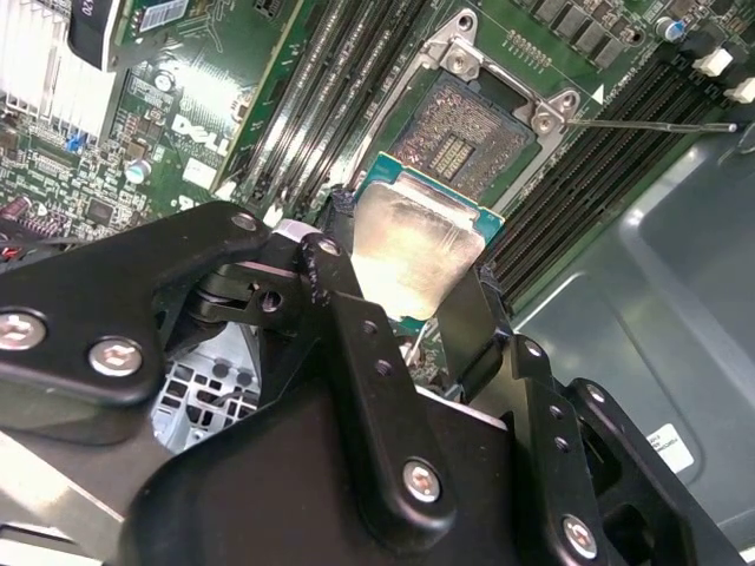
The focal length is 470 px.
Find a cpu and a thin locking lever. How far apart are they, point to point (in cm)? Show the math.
Cpu: pixel (417, 261), depth: about 14.7 cm
Thin locking lever: pixel (650, 125), depth: about 19.8 cm
Offset in the image plane: about 12.1 cm
Depth offset = 19.8 - 14.7 = 5.1 cm
Total distance = sqrt(offset in the image plane^2 + depth offset^2) = sqrt(12.1^2 + 5.1^2) = 13.1 cm
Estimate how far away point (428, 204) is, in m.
0.14
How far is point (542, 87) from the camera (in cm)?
19.5
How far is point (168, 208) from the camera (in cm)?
22.9
